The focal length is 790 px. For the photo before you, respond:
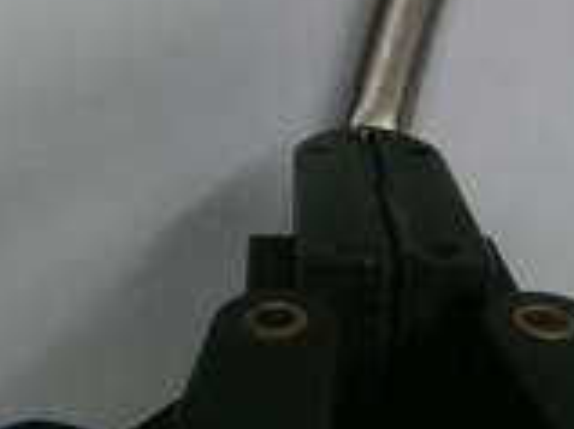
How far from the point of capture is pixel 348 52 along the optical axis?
0.426 feet

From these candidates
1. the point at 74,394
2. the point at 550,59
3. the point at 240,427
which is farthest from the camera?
the point at 550,59

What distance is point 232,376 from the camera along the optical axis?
0.065m

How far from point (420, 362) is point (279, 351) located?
1.8 centimetres

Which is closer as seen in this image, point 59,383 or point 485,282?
point 485,282

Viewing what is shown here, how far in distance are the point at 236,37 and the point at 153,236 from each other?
37 mm

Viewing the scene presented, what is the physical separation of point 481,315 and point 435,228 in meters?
0.012

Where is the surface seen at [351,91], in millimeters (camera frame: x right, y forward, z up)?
(11, 128, 20)

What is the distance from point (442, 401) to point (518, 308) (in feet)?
0.044

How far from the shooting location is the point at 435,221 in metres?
0.083

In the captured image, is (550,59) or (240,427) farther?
(550,59)

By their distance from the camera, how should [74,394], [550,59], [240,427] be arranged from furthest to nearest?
1. [550,59]
2. [74,394]
3. [240,427]

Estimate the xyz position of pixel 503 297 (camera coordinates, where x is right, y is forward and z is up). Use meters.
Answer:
(0.021, 0.075, -0.008)

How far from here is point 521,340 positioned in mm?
69

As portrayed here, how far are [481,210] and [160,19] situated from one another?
0.062 meters

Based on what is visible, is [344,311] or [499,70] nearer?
[344,311]

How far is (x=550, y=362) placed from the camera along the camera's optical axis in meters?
0.066

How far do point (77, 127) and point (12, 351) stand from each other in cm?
3.5

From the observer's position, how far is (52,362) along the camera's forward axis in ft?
0.369

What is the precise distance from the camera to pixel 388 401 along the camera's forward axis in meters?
0.081

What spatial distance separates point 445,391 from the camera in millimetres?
80

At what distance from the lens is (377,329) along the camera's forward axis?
0.079m

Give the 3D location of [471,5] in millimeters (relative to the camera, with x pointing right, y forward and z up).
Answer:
(32, 134, 37)
